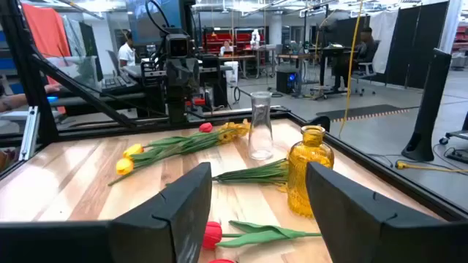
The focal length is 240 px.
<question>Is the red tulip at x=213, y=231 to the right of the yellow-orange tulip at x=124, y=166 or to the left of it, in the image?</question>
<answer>right</answer>
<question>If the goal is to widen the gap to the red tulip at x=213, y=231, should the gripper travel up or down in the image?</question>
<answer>up</answer>
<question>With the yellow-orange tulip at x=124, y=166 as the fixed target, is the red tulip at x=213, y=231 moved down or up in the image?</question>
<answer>up</answer>
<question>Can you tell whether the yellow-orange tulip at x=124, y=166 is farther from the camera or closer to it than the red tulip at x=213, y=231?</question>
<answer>farther</answer>
